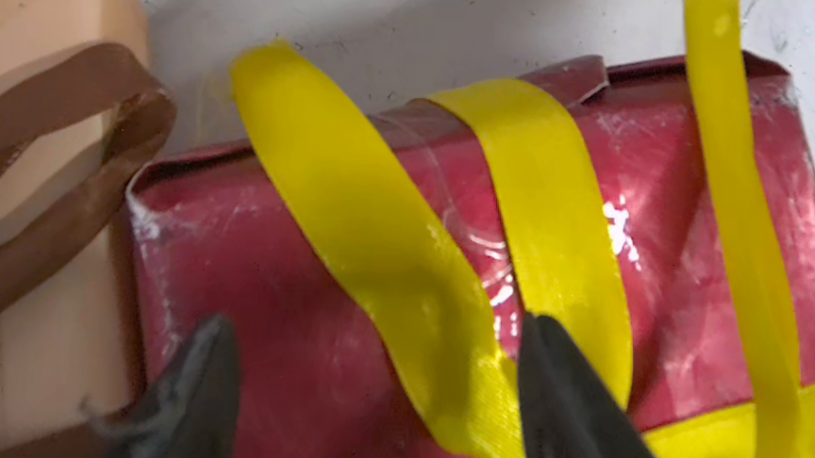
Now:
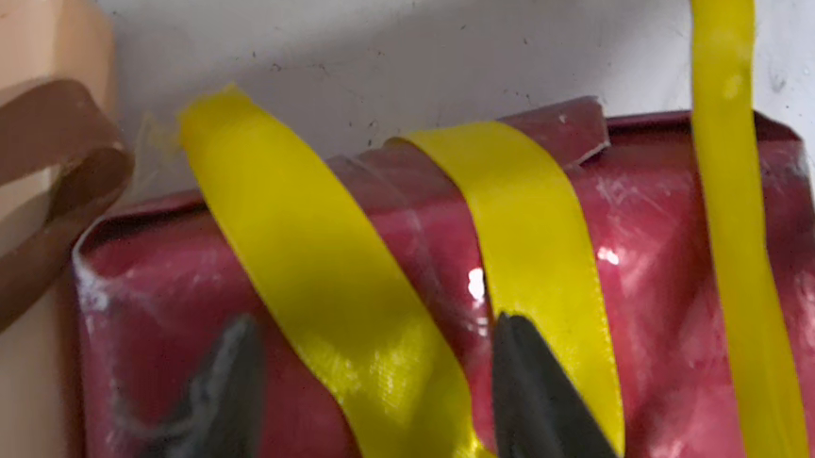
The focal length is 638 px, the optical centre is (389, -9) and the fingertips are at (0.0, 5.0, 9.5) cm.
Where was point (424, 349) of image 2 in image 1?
[448, 267]
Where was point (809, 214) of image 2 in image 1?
[799, 140]
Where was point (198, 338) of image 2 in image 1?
[239, 264]
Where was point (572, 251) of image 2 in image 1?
[577, 177]
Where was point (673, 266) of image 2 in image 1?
[672, 190]
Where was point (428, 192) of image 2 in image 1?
[443, 133]
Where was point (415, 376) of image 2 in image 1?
[440, 292]
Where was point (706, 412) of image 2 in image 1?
[714, 328]
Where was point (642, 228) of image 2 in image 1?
[642, 156]
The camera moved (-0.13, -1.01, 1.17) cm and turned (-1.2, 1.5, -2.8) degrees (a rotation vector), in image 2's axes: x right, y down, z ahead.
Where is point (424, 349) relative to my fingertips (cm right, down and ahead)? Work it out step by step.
Same point in image 1: (448, 267)
Lens distortion: small
Corrected for the turn = (448, 267) rotated by (1.2, -1.5, 2.8) degrees = (418, 253)
Shift in y = 253 - 349 = -96 px
Pixels from centre = 253 - (-9) = 262 px
Depth = (focal length * move down - pixels from centre * move ahead) / shift = (638 * (-1.01) - 262 * 1.17) / (-96) = (-644.38 - 306.54) / (-96) = -950.92 / (-96) = 9.9 cm
Right of the camera ≈ 0.5 cm
Down from the camera ≈ 5.2 cm
Offset = (right, down, depth) - fingertips = (0.5, 5.2, 9.9) - (0.0, 5.0, 9.5) = (0.5, 0.2, 0.4) cm
Would the fingertips close on that exact spot? yes
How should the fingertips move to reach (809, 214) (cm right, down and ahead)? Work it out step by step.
Same point in image 1: (799, 140)
Lens distortion: small
Corrected for the turn = (799, 140) rotated by (1.2, -1.5, 2.8) degrees = (767, 143)
Shift in y = 143 - 214 = -71 px
Pixels from centre = 143 - (-9) = 152 px
Depth = (focal length * move down - pixels from centre * move ahead) / shift = (638 * (-1.01) - 152 * 1.17) / (-71) = (-644.38 - 177.84) / (-71) = -822.22 / (-71) = 11.6 cm
Right of the camera ≈ 7.7 cm
Down from the camera ≈ 3.8 cm
Offset = (right, down, depth) - fingertips = (7.7, 3.8, 11.6) - (0.0, 5.0, 9.5) = (7.7, -1.2, 2.1) cm
Would the fingertips close on that exact spot? no
